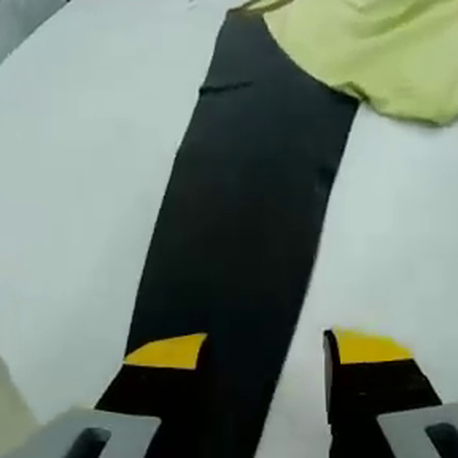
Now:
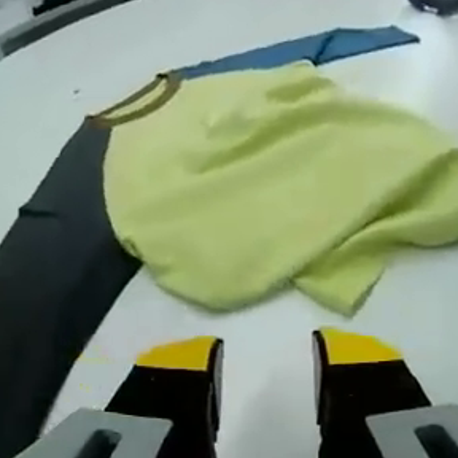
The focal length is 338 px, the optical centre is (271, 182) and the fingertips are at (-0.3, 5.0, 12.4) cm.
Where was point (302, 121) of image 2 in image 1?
out of view
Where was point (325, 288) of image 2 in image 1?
out of view
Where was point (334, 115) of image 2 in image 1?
out of view
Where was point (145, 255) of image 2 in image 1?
[366, 91]
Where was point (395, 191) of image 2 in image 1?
out of view
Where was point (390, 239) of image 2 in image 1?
out of view
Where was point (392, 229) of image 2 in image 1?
out of view
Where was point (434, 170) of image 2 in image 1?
out of view
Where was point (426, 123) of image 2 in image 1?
out of view
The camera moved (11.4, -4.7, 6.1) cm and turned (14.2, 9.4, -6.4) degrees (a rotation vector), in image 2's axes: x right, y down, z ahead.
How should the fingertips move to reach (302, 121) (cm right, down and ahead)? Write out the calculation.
In image 1: out of view, so can't triangulate
Estimated depth: about 27.7 cm
Right of the camera = (x - centre x) * depth / focal length = (302 - 271) * 27.7 / 338 = 2.5 cm
Down from the camera = (y - centre y) * depth / focal length = (121 - 182) * 27.7 / 338 = -5.0 cm
From the fingertips = (right, down, depth) - fingertips = (2.5, -5.0, 27.7) - (-0.3, 5.0, 12.4) = (2.8, -10.0, 15.3) cm
Between the fingers? no
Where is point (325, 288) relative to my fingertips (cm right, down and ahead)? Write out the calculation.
In image 1: out of view, so can't triangulate
Estimated depth: about 19.1 cm
Right of the camera: about 3.2 cm
Down from the camera: about 6.2 cm
From the fingertips = (right, down, depth) - fingertips = (3.2, 6.2, 19.1) - (-0.3, 5.0, 12.4) = (3.5, 1.2, 6.7) cm
Between the fingers? no
